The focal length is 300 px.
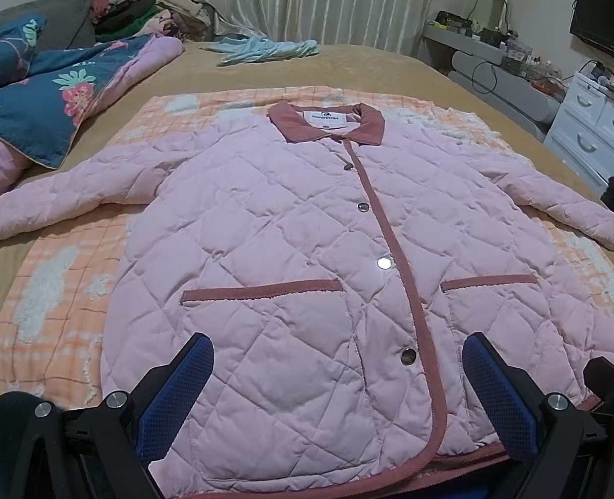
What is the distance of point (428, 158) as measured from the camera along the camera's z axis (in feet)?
1.602

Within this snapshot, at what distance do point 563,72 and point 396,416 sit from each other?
2.349m

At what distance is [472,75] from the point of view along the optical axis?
1.745 metres

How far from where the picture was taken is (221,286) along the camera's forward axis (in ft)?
0.849

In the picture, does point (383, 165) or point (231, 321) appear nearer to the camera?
point (231, 321)

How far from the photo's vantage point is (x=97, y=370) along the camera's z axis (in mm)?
218

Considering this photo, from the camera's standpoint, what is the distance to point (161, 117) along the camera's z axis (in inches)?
24.55

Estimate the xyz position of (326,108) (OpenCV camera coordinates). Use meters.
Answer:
(0.039, -0.309, 0.617)

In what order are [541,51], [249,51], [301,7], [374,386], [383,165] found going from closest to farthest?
[374,386]
[383,165]
[249,51]
[541,51]
[301,7]

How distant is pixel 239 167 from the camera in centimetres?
41.2

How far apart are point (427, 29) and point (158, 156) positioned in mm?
3032

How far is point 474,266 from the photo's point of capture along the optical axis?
0.296 meters

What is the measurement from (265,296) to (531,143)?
946mm

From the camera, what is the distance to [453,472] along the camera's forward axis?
0.645 ft

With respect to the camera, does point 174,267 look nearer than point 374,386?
No

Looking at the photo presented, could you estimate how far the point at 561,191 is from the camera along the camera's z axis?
469 millimetres

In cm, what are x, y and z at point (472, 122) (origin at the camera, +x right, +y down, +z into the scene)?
(47.8, -38.2, 74.3)

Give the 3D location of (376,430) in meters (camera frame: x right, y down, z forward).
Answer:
(0.052, 0.142, 0.203)

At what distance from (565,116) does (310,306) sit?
70.30 inches

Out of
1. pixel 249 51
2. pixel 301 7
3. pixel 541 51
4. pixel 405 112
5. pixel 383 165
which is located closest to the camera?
pixel 383 165

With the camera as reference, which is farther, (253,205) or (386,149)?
(386,149)

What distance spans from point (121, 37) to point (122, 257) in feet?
6.606

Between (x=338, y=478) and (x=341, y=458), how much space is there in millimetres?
19
